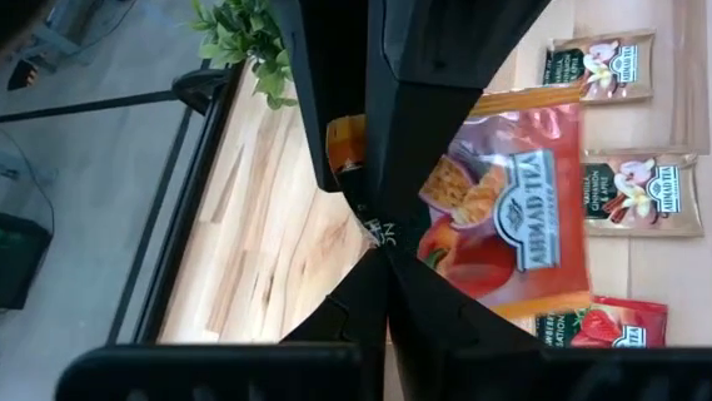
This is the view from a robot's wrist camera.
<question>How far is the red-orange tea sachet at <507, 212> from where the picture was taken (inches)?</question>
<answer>4.4 inches from the camera.</answer>
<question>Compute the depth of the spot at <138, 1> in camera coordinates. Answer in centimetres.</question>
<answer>The camera is 293.6 centimetres from the spot at <138, 1>.</answer>
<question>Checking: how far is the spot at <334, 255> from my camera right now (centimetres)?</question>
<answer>Looks like 38.5 centimetres.</answer>
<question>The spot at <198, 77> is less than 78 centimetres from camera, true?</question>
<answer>yes</answer>
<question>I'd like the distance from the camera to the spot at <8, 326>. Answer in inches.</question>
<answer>It's roughly 92.7 inches from the lens.</answer>
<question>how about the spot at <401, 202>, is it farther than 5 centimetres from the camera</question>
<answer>yes</answer>
